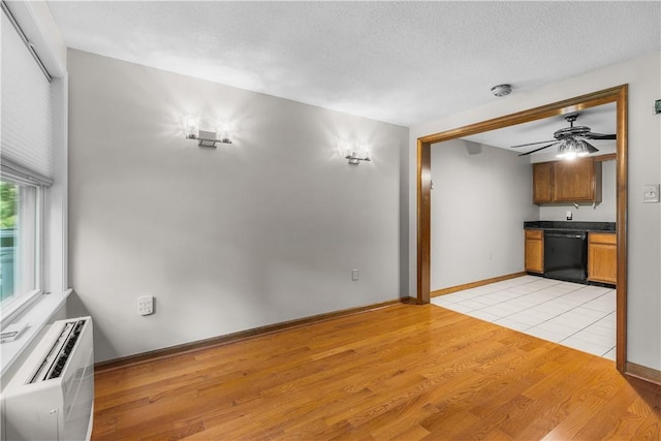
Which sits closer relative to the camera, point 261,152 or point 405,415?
point 405,415

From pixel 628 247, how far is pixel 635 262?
0.39 ft

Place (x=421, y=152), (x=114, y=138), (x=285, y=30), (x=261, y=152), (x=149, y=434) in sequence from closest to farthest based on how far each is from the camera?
(x=149, y=434) → (x=285, y=30) → (x=114, y=138) → (x=261, y=152) → (x=421, y=152)

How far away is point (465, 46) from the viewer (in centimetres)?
226

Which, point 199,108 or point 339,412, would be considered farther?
point 199,108

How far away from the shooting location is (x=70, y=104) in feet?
7.48

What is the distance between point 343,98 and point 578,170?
188 inches

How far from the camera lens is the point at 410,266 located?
4.25 meters

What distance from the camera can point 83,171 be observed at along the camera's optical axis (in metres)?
2.33

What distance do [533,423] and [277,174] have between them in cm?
272

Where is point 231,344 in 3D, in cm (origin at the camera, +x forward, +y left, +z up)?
(290, 90, -113)

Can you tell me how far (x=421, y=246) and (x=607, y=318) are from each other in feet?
7.07

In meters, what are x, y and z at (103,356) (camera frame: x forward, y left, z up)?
(2.42, 1.73, -1.04)

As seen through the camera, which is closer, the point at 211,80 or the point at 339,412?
the point at 339,412

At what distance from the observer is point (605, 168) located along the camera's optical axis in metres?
5.49

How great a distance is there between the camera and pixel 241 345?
9.43 feet

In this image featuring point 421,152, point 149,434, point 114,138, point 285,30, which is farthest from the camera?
point 421,152

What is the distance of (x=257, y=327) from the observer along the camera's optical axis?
10.1ft

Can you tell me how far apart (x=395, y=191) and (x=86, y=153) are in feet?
10.5

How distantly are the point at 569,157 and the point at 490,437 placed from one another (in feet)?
13.0

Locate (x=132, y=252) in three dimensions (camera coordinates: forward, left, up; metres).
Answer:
(2.50, 1.56, -0.25)

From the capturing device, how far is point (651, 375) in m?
2.28

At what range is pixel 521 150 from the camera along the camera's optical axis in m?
5.72
